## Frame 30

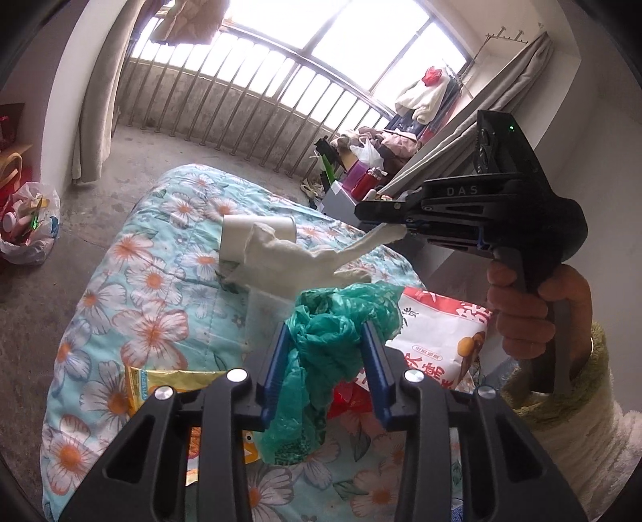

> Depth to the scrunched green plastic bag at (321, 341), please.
About 12cm.
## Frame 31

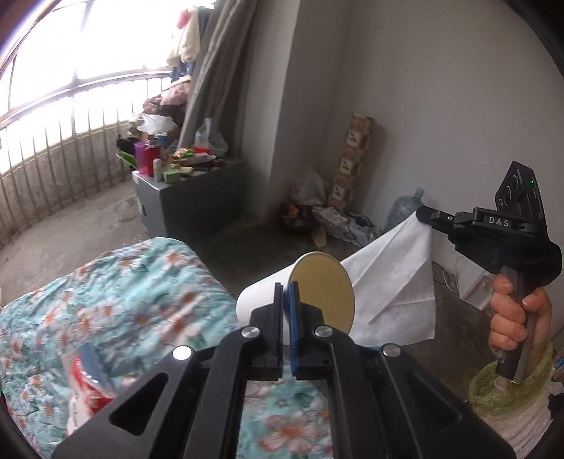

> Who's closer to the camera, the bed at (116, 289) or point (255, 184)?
The bed at (116, 289).
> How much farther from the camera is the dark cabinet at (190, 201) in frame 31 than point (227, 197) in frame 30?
61cm.
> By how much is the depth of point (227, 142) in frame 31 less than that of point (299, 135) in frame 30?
68cm.
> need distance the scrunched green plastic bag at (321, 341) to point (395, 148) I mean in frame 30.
About 172cm.
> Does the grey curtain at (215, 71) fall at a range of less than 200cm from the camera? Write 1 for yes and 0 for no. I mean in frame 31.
1
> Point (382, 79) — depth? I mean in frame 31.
About 107cm.
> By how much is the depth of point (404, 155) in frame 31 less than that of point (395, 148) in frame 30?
26cm.
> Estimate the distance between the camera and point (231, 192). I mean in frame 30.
About 38cm.
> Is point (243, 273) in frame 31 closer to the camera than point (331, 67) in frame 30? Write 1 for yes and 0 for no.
1
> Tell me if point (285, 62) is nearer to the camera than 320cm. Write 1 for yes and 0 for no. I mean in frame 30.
1
